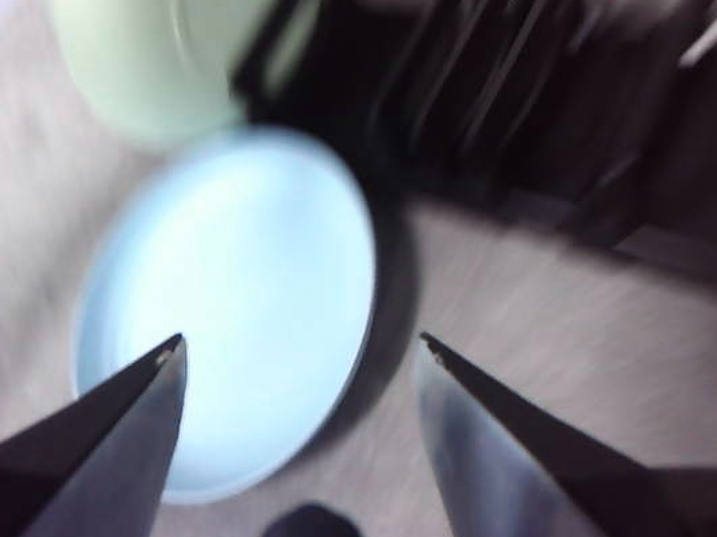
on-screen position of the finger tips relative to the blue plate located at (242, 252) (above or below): below
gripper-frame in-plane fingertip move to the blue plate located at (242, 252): 35mm to the left / 69mm down
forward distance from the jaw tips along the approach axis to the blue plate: 215mm
